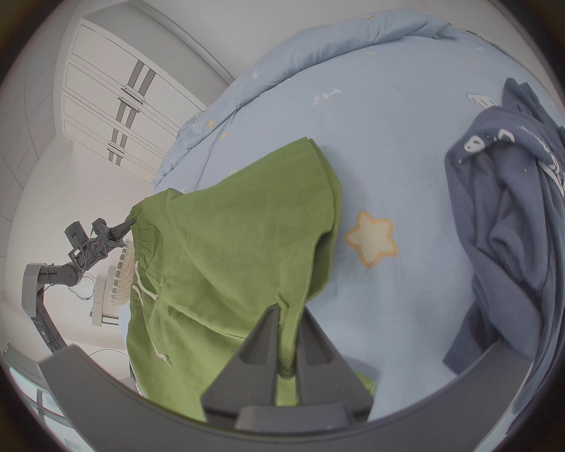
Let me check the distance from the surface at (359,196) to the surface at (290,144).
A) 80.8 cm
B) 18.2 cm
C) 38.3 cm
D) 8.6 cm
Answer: D) 8.6 cm
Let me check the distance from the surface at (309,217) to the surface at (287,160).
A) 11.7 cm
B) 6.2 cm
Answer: B) 6.2 cm
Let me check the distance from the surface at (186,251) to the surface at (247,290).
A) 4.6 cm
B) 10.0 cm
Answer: B) 10.0 cm
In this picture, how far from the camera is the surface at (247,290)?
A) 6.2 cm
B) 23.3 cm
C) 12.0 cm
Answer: C) 12.0 cm
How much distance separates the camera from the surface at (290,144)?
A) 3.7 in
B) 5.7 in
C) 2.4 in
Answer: B) 5.7 in
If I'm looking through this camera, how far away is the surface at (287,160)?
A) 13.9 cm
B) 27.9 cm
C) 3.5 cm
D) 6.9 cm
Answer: A) 13.9 cm
